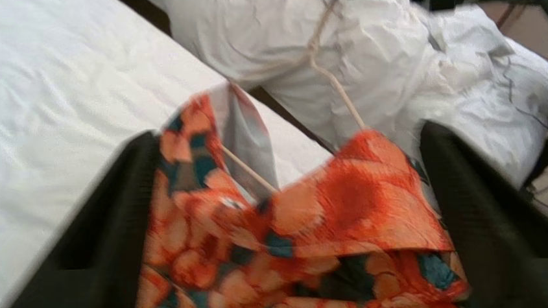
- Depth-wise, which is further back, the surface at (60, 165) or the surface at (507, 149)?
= surface at (507, 149)
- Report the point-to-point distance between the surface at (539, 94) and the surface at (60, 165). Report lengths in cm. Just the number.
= 138.7
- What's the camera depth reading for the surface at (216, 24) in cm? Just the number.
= 128.3
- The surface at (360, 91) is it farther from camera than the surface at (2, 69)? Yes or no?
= Yes
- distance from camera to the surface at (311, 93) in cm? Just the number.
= 127.5
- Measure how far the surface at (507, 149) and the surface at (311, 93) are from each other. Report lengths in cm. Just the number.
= 53.9
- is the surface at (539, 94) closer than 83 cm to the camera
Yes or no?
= No
